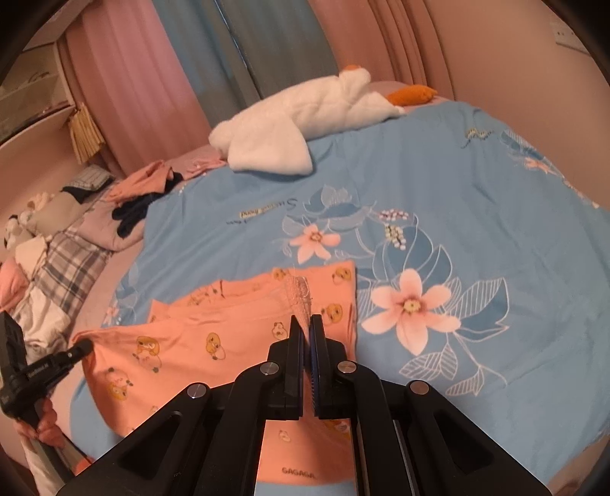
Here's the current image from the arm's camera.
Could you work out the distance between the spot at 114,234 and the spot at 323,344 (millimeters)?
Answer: Roughly 1088 mm.
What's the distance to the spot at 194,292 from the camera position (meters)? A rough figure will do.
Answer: Roughly 0.40 m.
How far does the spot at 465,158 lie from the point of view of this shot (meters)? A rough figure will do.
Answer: Roughly 0.39 m.
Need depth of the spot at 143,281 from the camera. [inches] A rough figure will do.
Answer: Roughly 21 in.
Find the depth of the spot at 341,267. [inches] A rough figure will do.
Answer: Roughly 12 in.
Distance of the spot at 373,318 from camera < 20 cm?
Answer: No.
